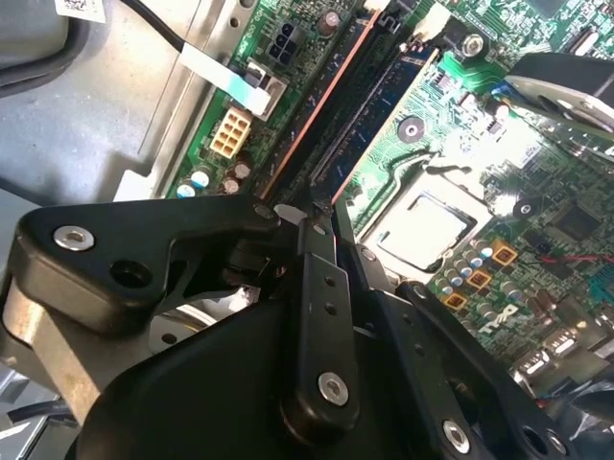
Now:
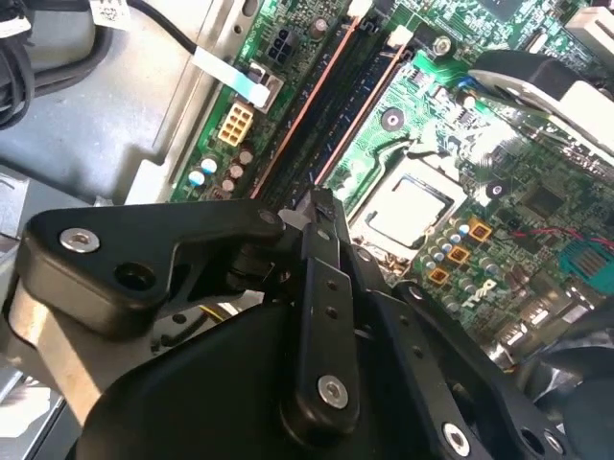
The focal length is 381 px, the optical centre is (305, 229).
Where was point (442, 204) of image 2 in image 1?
[464, 225]
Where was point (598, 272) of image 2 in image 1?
out of view
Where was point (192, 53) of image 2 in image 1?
[179, 50]
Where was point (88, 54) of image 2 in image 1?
[62, 48]
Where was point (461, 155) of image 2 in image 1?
[488, 171]
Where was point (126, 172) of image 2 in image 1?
[107, 183]
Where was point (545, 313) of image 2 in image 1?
[570, 342]
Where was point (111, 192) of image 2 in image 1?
[93, 203]
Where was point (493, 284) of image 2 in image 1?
[514, 309]
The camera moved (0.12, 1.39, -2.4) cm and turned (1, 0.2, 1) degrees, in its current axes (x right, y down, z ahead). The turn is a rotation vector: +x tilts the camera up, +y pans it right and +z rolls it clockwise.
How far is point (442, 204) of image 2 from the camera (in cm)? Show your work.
Same point in image 1: (464, 225)
Lens distortion: small
Corrected for the turn = (464, 225) rotated by (-1, -0.2, -1) degrees = (462, 229)
Shift in y = 229 − 204 = 25 px
Pixels from centre = 229 − 229 = 0 px
Depth = (focal length × move down − pixels from centre × move ahead) / shift = (381 × 1.39 − 0 × (-2.4)) / 25 = (529.59 − 0) / 25 = 529.59 / 25 = 21.2 cm
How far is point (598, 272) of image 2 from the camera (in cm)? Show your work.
Same point in image 1: out of view, so can't triangulate
Depth ≈ 21.5 cm
